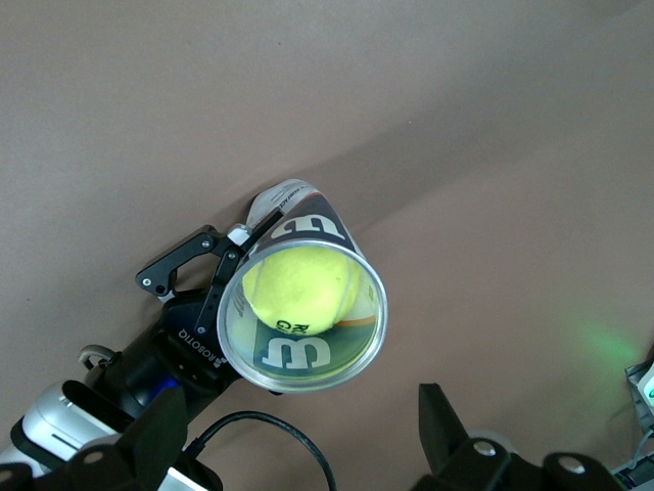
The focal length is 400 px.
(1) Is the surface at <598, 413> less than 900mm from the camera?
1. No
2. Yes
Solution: 2
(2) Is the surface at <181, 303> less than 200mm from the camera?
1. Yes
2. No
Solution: 2
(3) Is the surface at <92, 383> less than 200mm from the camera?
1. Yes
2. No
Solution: 2
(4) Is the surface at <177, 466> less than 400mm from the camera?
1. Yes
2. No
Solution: 1
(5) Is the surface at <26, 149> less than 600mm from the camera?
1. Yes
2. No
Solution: 1
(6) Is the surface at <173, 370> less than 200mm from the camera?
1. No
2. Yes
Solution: 1
